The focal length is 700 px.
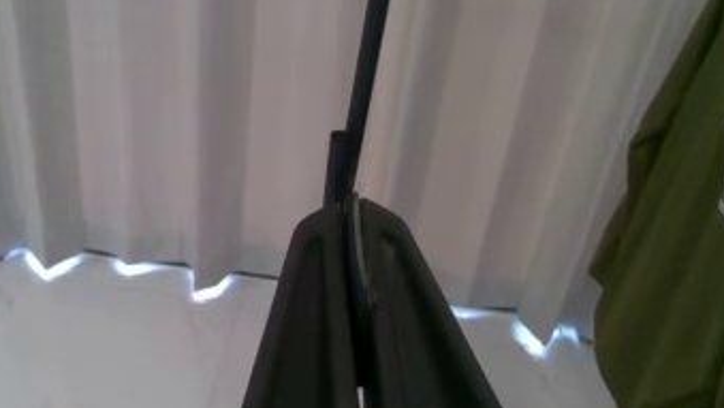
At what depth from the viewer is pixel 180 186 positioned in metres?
1.612

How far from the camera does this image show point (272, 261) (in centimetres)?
170.8

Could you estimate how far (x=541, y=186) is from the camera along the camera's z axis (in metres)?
1.624

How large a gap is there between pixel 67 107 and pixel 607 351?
121.5 centimetres

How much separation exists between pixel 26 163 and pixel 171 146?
1.110 ft

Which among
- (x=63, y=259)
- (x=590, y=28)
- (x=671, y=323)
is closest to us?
(x=671, y=323)

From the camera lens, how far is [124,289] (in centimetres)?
164.1

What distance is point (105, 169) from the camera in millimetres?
1610

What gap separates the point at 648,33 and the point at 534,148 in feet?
1.023

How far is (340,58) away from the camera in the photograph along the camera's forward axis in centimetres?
145.4

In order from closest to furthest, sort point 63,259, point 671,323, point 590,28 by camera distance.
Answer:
point 671,323 < point 590,28 < point 63,259

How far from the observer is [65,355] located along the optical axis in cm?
142.6

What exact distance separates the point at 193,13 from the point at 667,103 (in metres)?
0.892

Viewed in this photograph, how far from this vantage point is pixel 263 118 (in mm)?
1549

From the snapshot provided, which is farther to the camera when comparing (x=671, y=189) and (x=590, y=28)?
(x=590, y=28)

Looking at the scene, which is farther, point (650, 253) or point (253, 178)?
point (253, 178)

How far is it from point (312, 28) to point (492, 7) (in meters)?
0.355

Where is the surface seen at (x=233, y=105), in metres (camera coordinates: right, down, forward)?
(-0.281, -0.214, 1.521)

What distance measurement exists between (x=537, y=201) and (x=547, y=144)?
147 mm

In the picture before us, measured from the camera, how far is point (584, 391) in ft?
5.255

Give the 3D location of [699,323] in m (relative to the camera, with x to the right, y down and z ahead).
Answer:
(0.353, 0.128, 0.763)

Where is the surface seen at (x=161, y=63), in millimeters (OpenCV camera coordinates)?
(-425, -298, 1454)

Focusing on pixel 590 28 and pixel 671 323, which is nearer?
pixel 671 323
